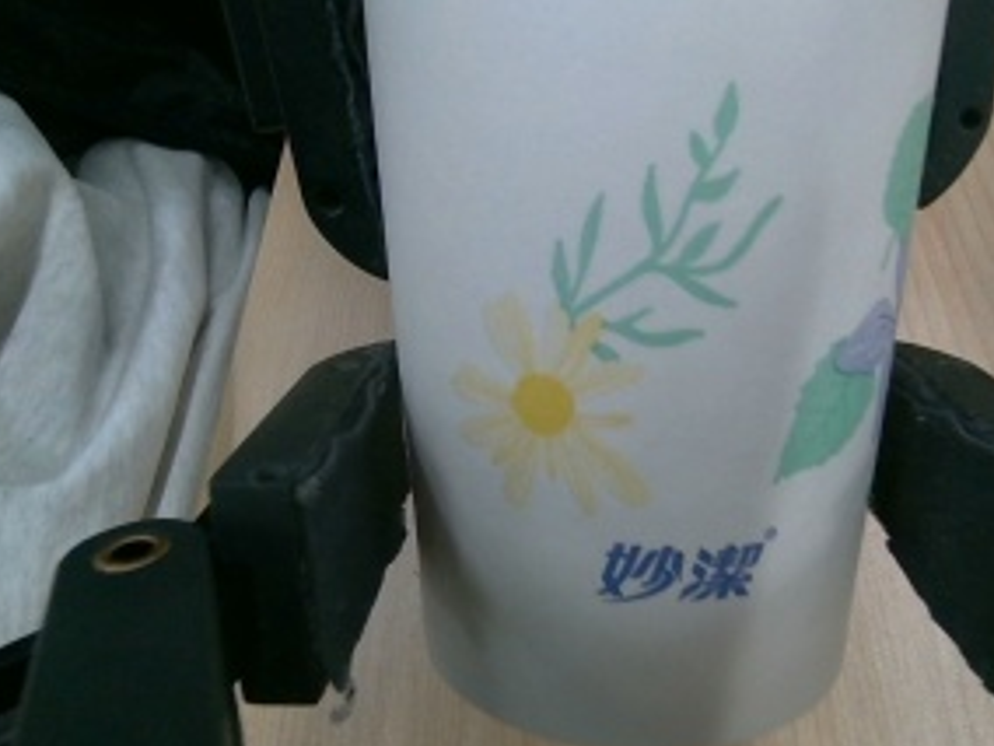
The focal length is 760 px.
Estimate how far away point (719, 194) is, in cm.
6.4
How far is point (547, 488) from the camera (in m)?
0.076
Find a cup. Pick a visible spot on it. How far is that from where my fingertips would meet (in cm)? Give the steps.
Where the fingertips would meet: at (631, 411), depth ≈ 11.2 cm
Cup: at (652, 92), depth ≈ 6.1 cm
Ahead = object depth − fingertip depth = 6.1 − 11.2 = -5.1 cm
Right of the fingertips ≈ -0.2 cm
Down from the fingertips ≈ -2.9 cm
Straight-line distance = √(ahead² + right² + down²) = √((-5.1)² + (-0.2)² + (-2.9)²) = 5.9 cm
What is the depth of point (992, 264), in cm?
20.4
